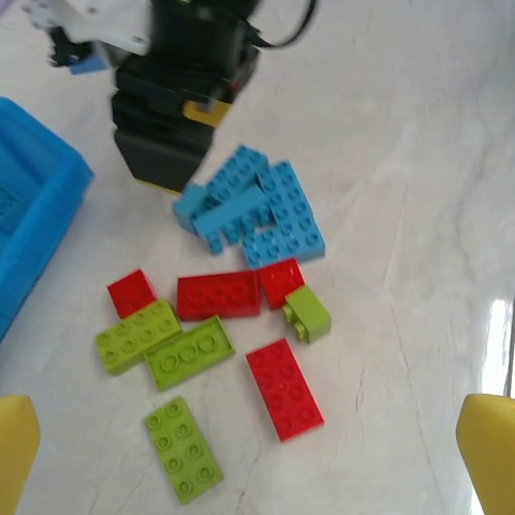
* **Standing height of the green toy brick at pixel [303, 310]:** 3.2 centimetres
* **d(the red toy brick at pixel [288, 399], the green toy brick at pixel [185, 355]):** 8.6 centimetres
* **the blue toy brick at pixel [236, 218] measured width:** 3.1 centimetres
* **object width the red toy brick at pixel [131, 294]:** 3.3 centimetres
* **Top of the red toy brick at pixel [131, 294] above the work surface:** 2.3 centimetres
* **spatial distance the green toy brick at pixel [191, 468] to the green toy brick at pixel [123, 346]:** 10.0 centimetres
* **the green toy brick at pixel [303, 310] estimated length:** 3.7 centimetres
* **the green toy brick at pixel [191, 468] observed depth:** 28.2 centimetres
